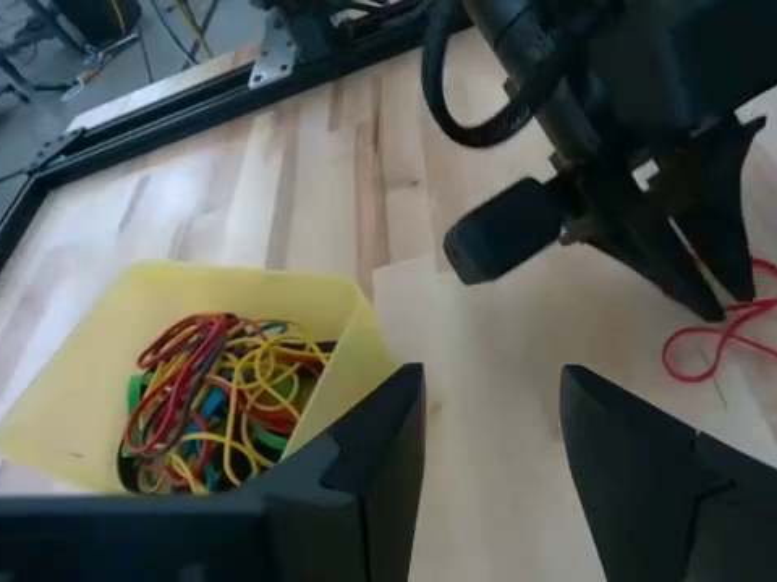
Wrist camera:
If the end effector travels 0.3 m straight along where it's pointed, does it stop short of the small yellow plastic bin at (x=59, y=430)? No
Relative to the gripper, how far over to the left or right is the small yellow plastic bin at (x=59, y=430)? Left 0.23 m
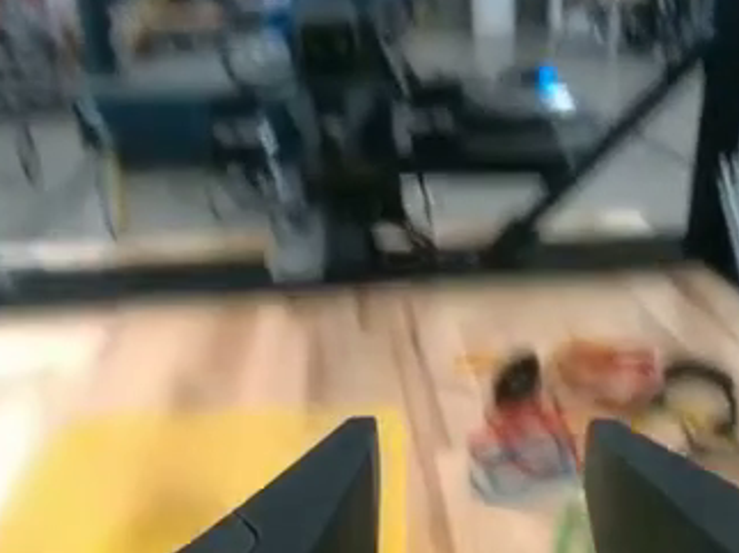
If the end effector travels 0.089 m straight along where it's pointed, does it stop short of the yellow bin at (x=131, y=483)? Yes
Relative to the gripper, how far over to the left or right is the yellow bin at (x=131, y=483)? Left 0.15 m
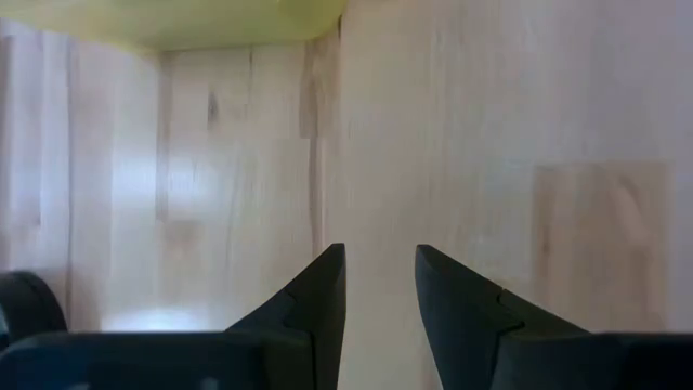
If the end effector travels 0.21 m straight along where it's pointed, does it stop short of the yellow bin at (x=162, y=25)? No
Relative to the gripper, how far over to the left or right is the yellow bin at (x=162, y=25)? Left 0.10 m
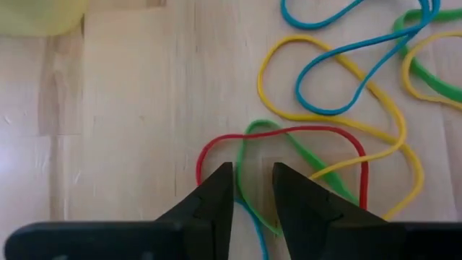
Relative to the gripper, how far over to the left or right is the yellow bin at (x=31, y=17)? Left 0.10 m
